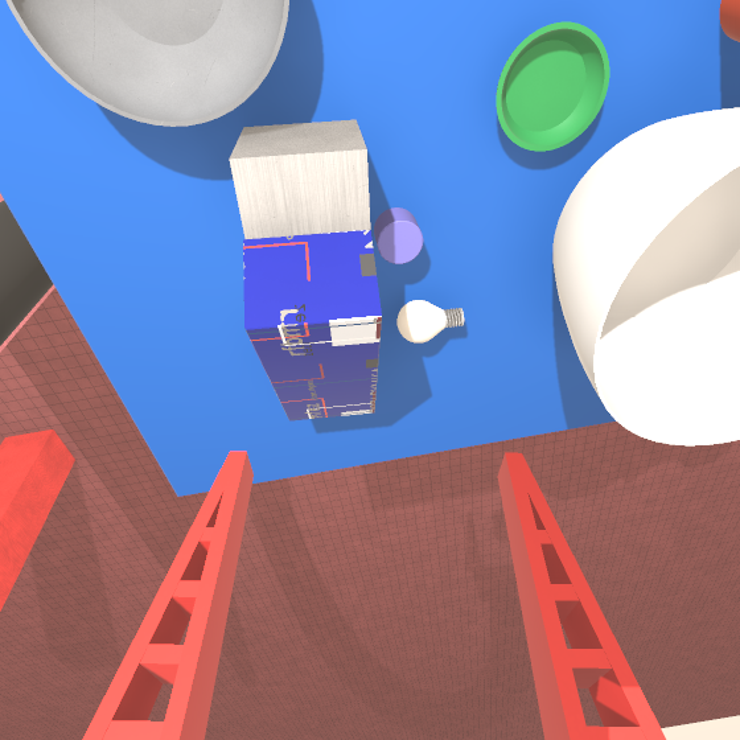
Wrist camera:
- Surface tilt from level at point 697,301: 72 degrees
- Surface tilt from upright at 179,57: 65 degrees
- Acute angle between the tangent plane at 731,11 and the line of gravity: 8 degrees
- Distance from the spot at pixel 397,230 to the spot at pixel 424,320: 2.3 in
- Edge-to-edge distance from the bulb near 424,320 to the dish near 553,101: 3.8 in
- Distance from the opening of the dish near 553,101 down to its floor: 0.4 in
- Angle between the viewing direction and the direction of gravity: 37 degrees
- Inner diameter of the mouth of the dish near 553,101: 2.0 in
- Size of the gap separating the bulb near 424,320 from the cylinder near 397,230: 1.2 in
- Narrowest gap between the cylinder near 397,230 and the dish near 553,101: 2.4 in
